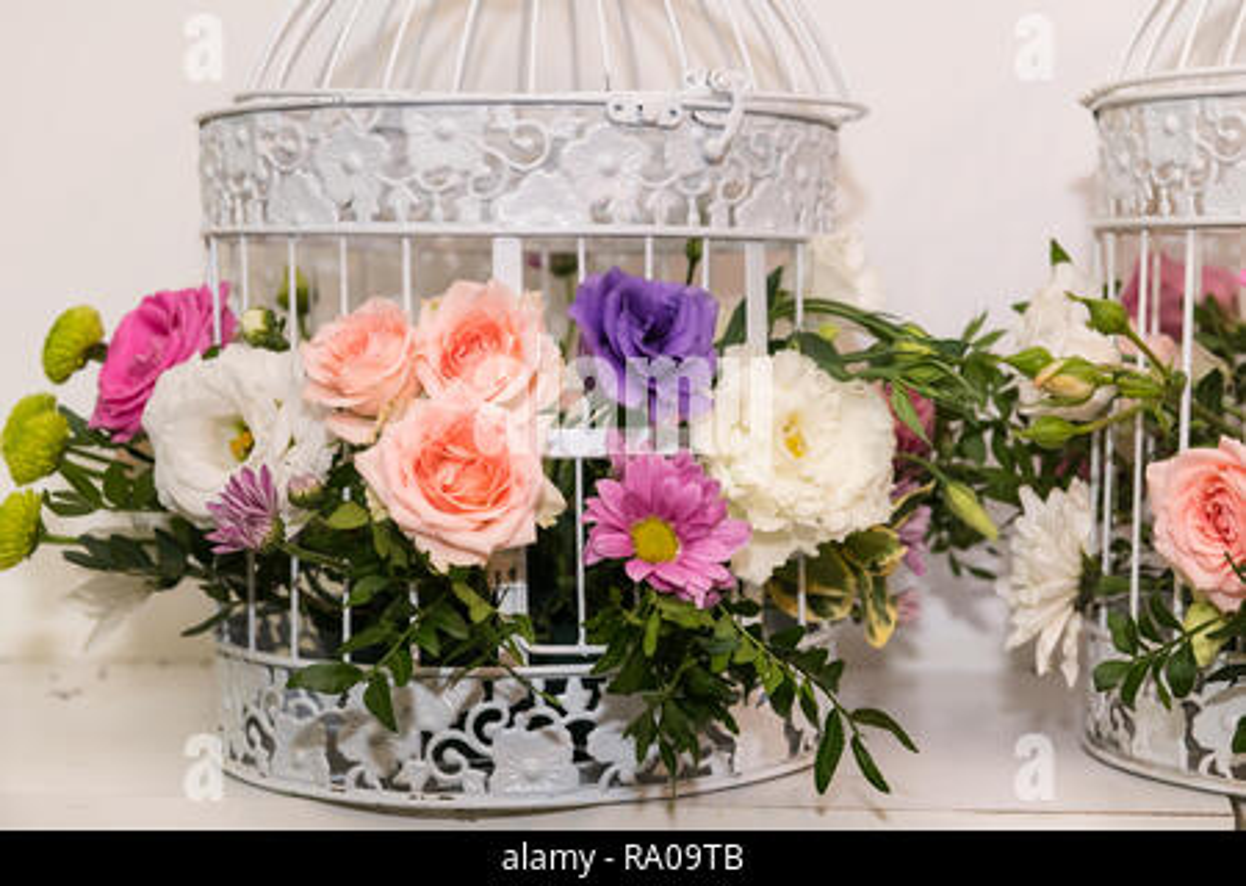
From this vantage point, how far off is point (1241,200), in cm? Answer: 86.8
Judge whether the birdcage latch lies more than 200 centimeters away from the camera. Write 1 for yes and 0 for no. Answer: 0
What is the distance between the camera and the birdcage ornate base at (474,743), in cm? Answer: 87.8
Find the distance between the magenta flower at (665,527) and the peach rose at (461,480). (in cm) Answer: 7.2
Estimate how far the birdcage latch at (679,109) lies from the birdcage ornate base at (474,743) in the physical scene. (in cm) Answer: 23.7
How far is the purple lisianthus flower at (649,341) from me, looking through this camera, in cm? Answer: 85.8
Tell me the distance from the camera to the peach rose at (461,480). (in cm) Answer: 84.0
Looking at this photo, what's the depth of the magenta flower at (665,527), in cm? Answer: 84.2
